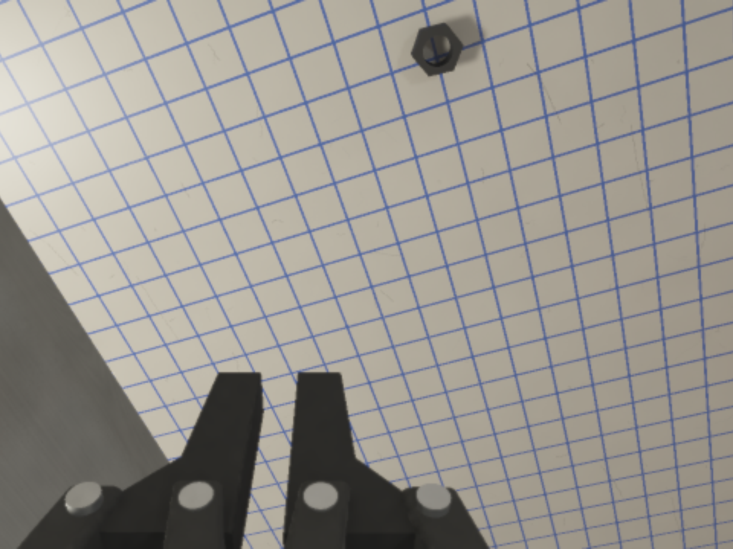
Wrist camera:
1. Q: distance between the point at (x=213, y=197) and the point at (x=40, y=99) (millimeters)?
91 mm
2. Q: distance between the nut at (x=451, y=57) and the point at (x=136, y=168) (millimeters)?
159 mm
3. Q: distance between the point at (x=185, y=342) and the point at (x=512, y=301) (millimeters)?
186 mm
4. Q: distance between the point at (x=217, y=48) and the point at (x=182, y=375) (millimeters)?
190 mm
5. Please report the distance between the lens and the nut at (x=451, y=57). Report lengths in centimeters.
26.2 cm
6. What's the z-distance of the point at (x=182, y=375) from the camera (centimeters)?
35.3 cm
